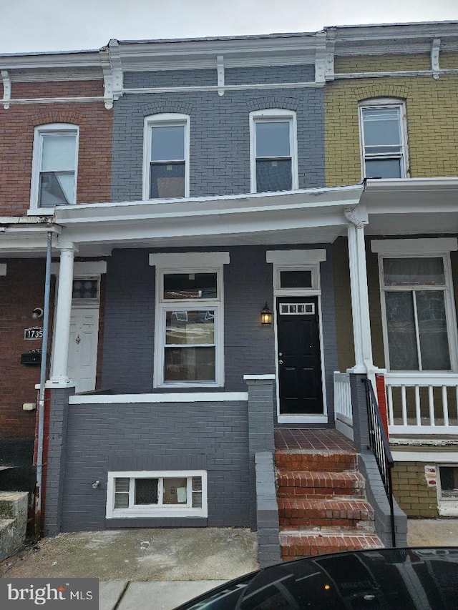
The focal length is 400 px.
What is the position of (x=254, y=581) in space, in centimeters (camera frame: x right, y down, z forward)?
(14, 149, 216)

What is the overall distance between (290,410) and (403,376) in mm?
2027

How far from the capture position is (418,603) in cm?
175

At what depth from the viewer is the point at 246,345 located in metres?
6.77

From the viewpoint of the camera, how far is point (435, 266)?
689 centimetres

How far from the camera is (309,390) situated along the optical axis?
6.73 metres

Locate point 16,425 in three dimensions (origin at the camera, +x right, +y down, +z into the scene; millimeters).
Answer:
(-3577, 2027, 6762)

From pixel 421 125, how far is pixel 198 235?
4.74m

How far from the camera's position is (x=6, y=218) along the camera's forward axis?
18.4 ft

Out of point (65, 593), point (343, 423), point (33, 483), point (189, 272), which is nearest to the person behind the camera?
point (65, 593)

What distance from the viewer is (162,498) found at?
16.7 feet

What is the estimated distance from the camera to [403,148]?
23.9 feet

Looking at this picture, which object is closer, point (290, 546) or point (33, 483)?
point (290, 546)

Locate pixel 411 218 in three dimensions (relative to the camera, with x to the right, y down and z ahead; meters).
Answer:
(2.69, -1.28, 5.93)

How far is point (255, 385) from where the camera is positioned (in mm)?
4949

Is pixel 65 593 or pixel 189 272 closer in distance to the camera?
pixel 65 593

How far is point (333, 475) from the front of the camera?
4.72m

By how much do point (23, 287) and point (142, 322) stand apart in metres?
2.25

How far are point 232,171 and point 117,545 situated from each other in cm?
600

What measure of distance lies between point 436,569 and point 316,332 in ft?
16.2

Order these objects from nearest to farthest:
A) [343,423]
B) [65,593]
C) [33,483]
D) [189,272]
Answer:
[65,593], [33,483], [343,423], [189,272]

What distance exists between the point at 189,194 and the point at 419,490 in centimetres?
584

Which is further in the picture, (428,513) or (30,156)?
(30,156)
